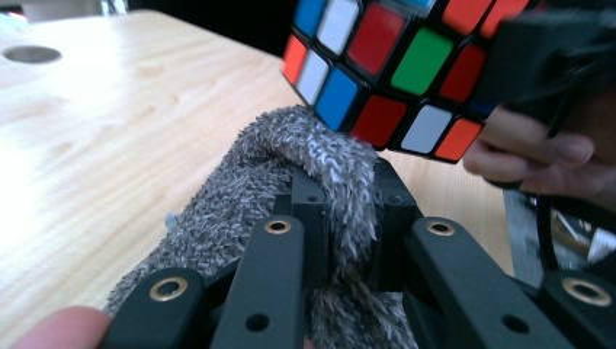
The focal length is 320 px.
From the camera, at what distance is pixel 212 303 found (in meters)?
0.066

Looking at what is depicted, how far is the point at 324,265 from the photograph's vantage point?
0.268ft

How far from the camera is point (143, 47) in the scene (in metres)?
0.420

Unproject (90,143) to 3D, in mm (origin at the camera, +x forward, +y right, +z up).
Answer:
(253, -175, 25)

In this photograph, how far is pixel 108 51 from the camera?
0.387 metres

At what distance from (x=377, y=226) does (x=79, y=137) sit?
0.272 meters

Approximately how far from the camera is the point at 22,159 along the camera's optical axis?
22.5cm

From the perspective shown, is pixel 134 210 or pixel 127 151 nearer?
pixel 134 210

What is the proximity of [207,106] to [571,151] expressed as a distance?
1.002 ft

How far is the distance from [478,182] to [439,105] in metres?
0.262

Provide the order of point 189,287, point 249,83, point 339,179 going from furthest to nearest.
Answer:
point 249,83, point 339,179, point 189,287

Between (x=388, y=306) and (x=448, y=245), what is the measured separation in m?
0.033

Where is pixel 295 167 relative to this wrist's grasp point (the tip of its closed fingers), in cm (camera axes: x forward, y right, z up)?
(-1.3, -1.4, 0.4)

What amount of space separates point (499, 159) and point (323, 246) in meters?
0.152

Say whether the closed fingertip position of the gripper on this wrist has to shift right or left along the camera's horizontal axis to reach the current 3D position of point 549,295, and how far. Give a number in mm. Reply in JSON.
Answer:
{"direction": "right", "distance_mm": 31}

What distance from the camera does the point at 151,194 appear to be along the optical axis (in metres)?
0.226

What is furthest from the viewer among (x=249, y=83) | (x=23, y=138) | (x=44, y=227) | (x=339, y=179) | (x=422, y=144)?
(x=249, y=83)

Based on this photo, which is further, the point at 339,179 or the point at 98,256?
the point at 98,256

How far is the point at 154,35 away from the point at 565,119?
0.497m

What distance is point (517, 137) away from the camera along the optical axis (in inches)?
6.70

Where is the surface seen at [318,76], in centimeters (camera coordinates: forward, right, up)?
(12.1, 0.4, 3.8)

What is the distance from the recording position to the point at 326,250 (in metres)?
0.083

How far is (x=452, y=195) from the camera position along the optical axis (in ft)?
1.016

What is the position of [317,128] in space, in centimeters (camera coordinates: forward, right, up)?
(10.5, 0.3, 1.5)

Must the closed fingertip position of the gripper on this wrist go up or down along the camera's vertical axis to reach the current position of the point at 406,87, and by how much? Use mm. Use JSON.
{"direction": "up", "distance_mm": 32}

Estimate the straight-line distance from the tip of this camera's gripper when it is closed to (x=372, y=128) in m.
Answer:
0.024
